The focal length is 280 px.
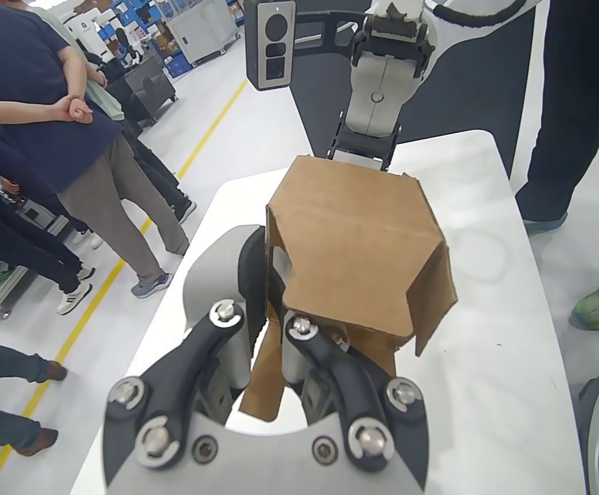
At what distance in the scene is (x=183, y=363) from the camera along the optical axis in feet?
0.236

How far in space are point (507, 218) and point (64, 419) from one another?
6.164ft

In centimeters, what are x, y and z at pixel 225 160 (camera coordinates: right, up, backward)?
(-59.7, 70.9, -226.2)

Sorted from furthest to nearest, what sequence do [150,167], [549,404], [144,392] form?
[150,167]
[549,404]
[144,392]

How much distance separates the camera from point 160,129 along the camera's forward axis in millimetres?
3531

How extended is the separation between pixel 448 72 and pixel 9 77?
1.399 meters

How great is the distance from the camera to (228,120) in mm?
2759

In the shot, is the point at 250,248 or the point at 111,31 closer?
the point at 250,248

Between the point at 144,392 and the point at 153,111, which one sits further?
the point at 153,111

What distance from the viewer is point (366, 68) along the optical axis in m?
0.222

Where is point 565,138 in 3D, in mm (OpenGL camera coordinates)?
(709, 290, -775)

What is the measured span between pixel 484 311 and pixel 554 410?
11.2 centimetres

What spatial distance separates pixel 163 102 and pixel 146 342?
4.372m

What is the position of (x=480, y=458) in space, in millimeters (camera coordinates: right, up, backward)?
(168, -194, -259)

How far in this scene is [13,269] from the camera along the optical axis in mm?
2118

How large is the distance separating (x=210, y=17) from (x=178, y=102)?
165.6cm

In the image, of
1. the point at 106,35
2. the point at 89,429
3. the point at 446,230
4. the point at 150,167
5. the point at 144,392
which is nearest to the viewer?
the point at 144,392

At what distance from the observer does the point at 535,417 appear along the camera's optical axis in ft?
0.866

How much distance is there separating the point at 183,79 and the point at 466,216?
18.999 ft

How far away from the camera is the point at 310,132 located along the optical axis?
116.3 centimetres

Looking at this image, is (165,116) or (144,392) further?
(165,116)

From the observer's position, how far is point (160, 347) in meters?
0.469

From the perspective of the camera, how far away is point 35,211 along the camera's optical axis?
7.445 ft
